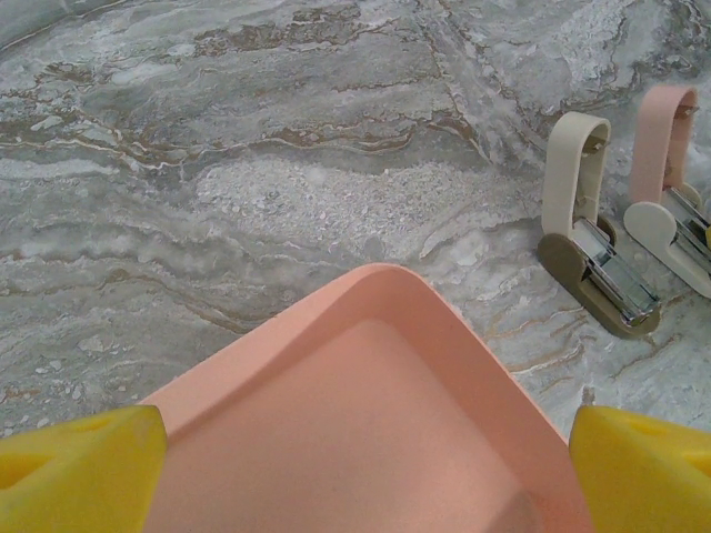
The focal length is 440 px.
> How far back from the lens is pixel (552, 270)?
The depth of pixel (552, 270) is 0.223 m.
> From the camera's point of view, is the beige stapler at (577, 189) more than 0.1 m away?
yes
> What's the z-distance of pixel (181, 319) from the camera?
Pixel (181, 319) lies at roughly 0.201 m from the camera.
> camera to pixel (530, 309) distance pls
Pixel (530, 309) is at a depth of 0.215 m.
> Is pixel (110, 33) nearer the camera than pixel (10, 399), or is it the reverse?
For pixel (110, 33) versus pixel (10, 399), closer to the camera is pixel (10, 399).
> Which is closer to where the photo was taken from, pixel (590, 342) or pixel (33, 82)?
In the comparison between pixel (590, 342) and pixel (33, 82), the closer to the camera is pixel (590, 342).
